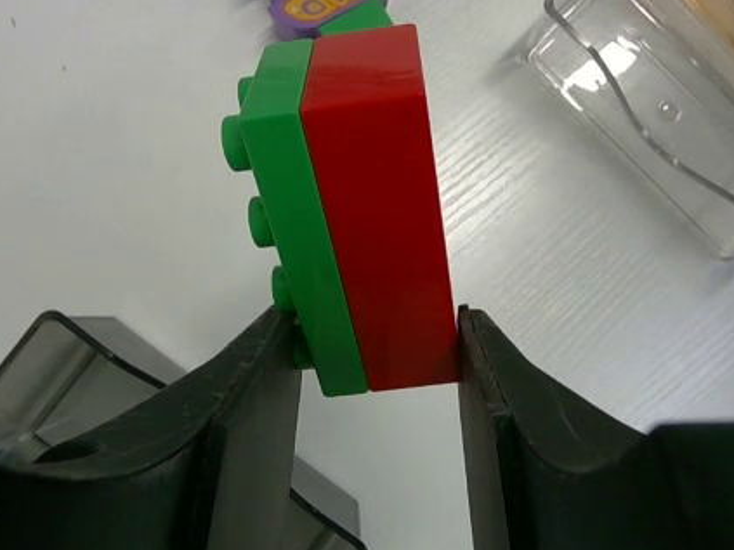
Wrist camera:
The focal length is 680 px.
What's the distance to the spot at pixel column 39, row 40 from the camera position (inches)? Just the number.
13.4
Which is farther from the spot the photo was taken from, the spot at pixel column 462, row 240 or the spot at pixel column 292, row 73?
spot at pixel column 462, row 240
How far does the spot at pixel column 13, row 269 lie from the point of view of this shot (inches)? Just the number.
13.2
